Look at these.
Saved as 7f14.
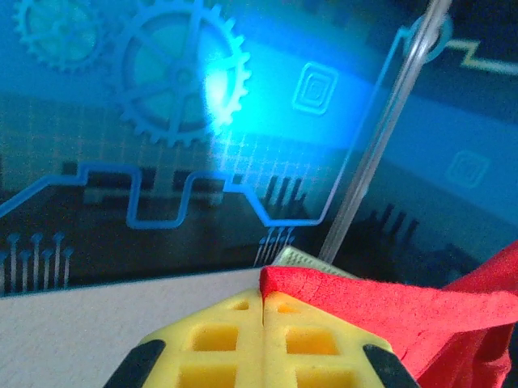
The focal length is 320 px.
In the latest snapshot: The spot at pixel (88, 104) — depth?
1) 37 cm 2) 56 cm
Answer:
2)
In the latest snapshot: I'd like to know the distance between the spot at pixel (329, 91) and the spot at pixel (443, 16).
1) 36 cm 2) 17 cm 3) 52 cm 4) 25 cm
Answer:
1)
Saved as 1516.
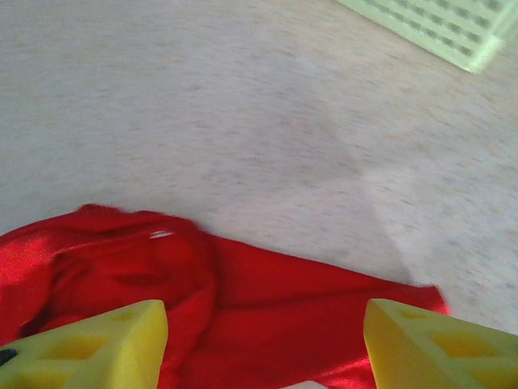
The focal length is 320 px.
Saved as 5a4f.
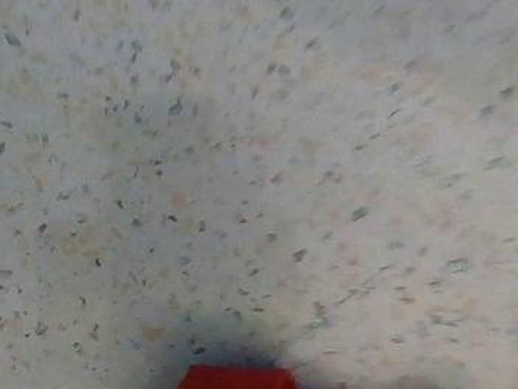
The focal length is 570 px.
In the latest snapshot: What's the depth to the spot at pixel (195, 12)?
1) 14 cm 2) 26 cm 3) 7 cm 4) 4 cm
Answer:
1)
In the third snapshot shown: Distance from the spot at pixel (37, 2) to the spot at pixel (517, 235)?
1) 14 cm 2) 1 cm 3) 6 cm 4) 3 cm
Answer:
1)
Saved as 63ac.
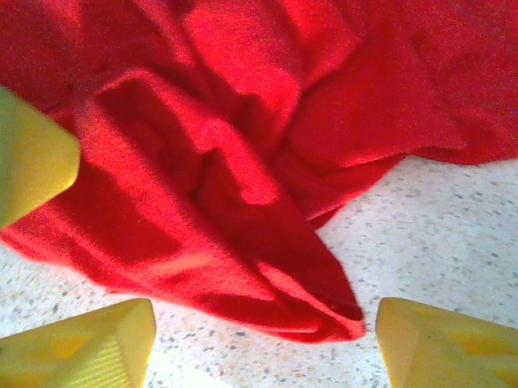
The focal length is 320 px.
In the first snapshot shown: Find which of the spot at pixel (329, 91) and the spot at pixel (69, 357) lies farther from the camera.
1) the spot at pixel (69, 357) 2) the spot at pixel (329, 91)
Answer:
2)
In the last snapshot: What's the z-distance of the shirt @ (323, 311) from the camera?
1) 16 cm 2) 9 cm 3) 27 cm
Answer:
1)
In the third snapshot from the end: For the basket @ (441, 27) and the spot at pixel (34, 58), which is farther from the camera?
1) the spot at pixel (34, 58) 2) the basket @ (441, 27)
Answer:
1)
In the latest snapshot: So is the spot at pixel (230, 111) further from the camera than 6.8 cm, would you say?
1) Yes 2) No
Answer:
1)
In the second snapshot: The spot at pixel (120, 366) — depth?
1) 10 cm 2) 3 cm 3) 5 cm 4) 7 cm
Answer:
4)
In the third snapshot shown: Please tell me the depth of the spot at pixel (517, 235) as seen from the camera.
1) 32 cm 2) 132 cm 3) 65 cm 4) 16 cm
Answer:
4)
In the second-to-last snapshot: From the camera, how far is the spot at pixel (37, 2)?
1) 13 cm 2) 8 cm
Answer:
1)
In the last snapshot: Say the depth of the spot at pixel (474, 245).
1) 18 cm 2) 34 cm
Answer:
1)
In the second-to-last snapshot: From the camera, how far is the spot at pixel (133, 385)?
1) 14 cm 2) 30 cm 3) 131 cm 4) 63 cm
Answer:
1)
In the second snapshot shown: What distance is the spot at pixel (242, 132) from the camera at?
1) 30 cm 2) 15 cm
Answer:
1)
